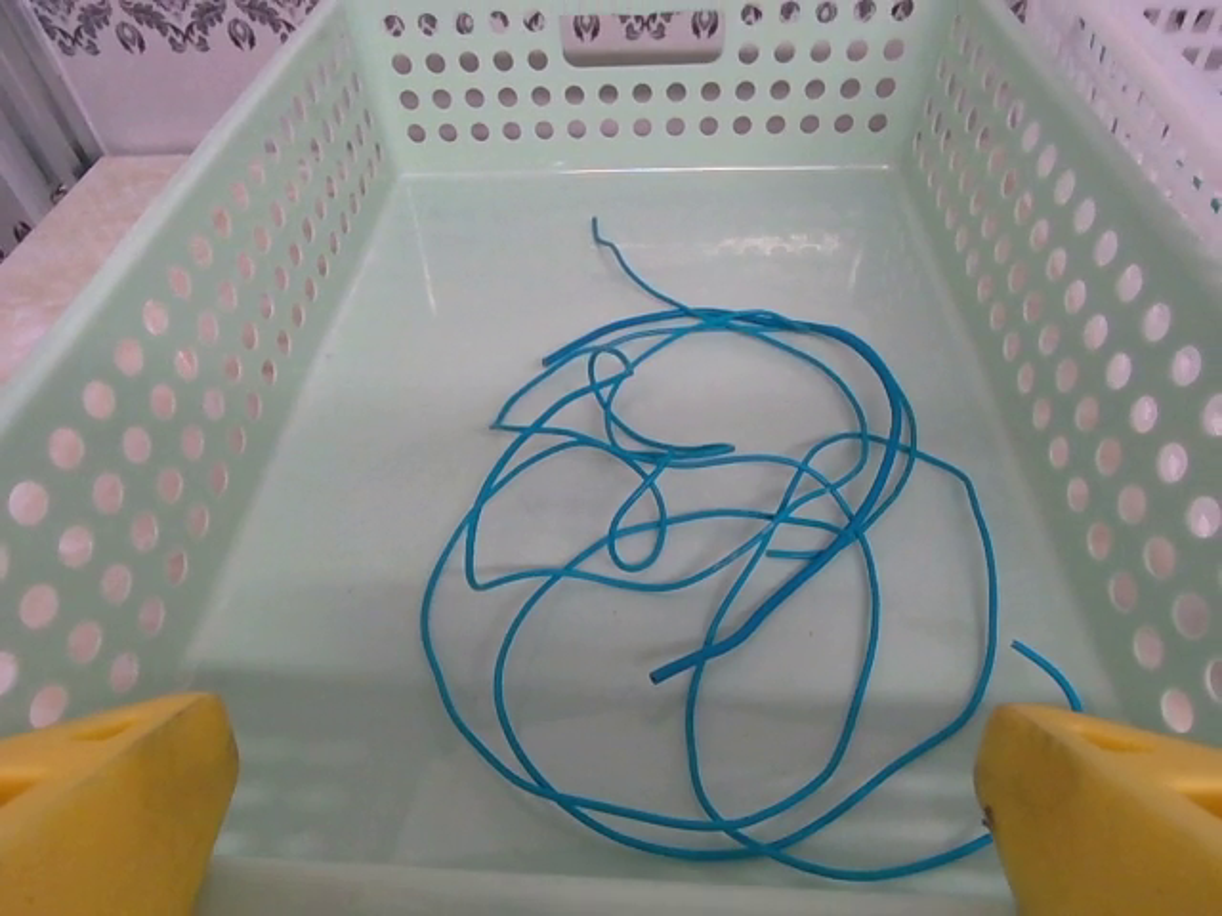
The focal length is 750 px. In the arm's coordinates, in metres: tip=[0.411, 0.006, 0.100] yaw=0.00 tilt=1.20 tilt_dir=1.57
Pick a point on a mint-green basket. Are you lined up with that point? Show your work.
Mint-green basket: at (249, 439)
Where the gripper would land if it went straight down: (607, 902)
Offset right in the picture ≈ -0.104 m
Offset up in the picture ≈ 0.115 m
Picture right, in the arm's axes = (cos(yaw), sin(yaw)) = (cos(0.00), sin(0.00)) = (1.000, 0.000)
Picture up, in the arm's axes = (-sin(yaw), cos(yaw)) = (0.000, 1.000)
Move = offset right × picture right + offset up × picture up = -0.104 × (1.000, 0.000) + 0.115 × (0.000, 1.000) = (-0.104, 0.115) m
Goal = tip + move = (0.411, 0.006) + (-0.104, 0.115) = (0.307, 0.121) m
Distance to move = √((-0.104)² + 0.115²) = 0.155 m
Lined up (within 0.02 m)? 0.155 ≥ 0.02, so no
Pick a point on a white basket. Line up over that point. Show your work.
White basket: at (1142, 62)
Where the gripper would land if it went straight down: (607, 902)
Offset right in the picture ≈ 0.133 m
Offset up in the picture ≈ 0.160 m
Picture right, in the arm's axes = (cos(yaw), sin(yaw)) = (cos(0.00), sin(0.00)) = (1.000, 0.000)
Picture up, in the arm's axes = (-sin(yaw), cos(yaw)) = (0.000, 1.000)
Move = offset right × picture right + offset up × picture up = 0.133 × (1.000, 0.000) + 0.160 × (0.000, 1.000) = (0.133, 0.160) m
Goal = tip + move = (0.411, 0.006) + (0.133, 0.160) = (0.544, 0.166) m
Distance to move = √(0.133² + 0.160²) = 0.208 m
Lined up before the move (within 0.02 m)? 0.208 ≥ 0.02, so no
